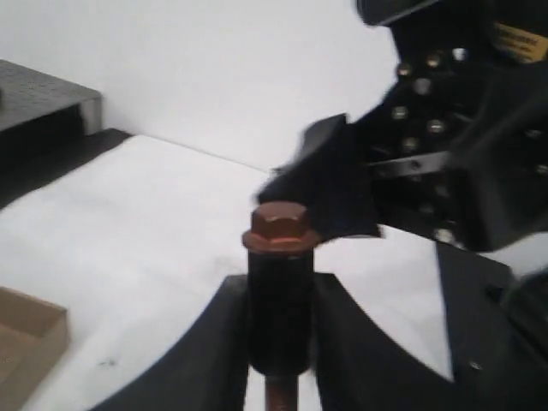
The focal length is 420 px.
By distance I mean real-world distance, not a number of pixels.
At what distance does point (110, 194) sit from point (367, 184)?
519 mm

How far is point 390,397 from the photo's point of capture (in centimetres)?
6.2

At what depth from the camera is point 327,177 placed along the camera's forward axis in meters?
0.189

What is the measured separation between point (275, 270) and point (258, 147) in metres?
0.694

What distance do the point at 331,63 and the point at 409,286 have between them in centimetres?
35.6

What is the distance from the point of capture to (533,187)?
0.156 metres

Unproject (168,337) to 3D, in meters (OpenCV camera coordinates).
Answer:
(-0.111, 0.157, 0.444)

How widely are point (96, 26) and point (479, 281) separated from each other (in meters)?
0.802

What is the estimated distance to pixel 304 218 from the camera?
4.17 inches

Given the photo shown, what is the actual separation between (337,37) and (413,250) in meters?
0.351

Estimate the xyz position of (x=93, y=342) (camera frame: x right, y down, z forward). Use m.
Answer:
(-0.178, 0.153, 0.420)

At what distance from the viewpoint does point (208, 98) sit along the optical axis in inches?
30.81

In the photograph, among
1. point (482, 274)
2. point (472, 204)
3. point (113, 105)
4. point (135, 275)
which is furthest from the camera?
point (113, 105)

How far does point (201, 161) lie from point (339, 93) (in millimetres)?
277

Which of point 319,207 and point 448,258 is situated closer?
point 319,207

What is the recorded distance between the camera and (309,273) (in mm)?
105

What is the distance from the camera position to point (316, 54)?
0.672m

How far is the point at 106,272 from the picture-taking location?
0.500m

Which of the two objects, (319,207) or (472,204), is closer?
(472,204)

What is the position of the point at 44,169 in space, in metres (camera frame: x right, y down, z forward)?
(-0.346, -0.026, 0.644)

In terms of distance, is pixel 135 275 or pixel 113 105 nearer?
pixel 135 275

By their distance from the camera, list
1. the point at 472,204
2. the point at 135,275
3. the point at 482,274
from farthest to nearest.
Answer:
the point at 482,274 > the point at 135,275 > the point at 472,204

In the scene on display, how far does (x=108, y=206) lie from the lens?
604 mm
